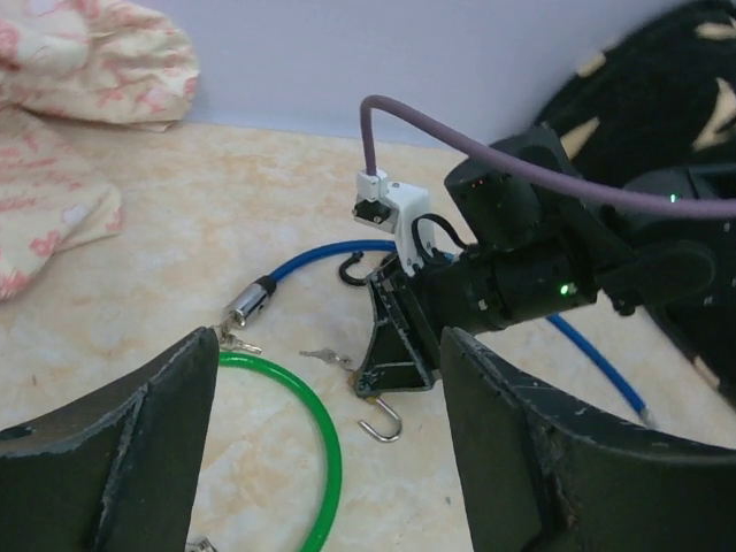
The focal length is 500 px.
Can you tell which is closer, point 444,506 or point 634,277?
point 634,277

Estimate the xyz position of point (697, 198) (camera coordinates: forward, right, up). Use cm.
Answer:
(28.0, 17.7, 4.2)

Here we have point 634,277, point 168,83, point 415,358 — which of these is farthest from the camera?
point 168,83

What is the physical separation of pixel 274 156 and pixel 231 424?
0.397 metres

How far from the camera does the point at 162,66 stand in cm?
57.3

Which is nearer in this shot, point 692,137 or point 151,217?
point 151,217

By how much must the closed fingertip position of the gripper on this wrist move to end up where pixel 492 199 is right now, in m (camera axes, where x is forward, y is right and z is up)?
(0.146, 0.084, 0.064)

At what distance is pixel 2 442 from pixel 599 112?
0.867 meters

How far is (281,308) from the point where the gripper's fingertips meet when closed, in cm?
34.3

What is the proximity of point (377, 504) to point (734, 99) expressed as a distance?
66.8 cm

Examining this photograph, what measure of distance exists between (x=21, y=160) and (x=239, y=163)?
0.243 meters

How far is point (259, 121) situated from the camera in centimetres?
72.3

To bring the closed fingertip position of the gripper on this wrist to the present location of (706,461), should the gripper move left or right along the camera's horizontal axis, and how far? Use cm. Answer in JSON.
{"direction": "right", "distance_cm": 4.2}

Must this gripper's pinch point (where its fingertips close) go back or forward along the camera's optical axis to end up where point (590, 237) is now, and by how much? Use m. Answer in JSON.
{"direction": "forward", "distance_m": 0.138}

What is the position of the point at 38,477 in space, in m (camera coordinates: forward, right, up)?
(0.053, -0.037, -0.023)

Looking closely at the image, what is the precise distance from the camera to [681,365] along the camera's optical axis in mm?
654

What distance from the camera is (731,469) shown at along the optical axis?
4.7cm

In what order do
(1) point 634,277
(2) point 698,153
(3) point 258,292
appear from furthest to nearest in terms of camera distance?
(2) point 698,153
(3) point 258,292
(1) point 634,277

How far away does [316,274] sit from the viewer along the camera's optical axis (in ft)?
1.753

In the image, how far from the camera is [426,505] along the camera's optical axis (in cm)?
39.7

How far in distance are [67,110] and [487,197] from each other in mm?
506

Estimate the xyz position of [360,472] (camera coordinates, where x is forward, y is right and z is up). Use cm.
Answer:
(39.6, -0.7, -15.6)

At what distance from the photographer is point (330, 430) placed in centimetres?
39.9

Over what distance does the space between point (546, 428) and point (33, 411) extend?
14.76 inches

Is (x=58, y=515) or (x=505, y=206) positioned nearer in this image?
(x=58, y=515)

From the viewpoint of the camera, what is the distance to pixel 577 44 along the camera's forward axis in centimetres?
84.5

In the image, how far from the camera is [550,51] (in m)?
0.834
